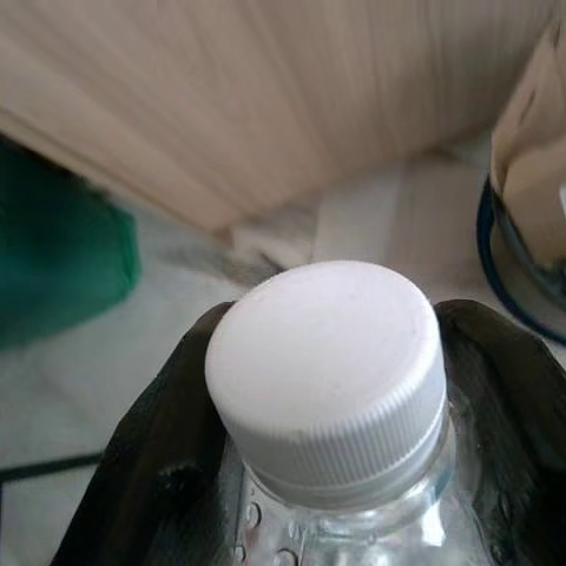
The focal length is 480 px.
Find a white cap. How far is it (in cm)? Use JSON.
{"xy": [324, 364], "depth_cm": 6.3}
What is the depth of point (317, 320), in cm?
6.9
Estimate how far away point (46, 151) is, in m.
0.426
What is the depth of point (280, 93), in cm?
46.4
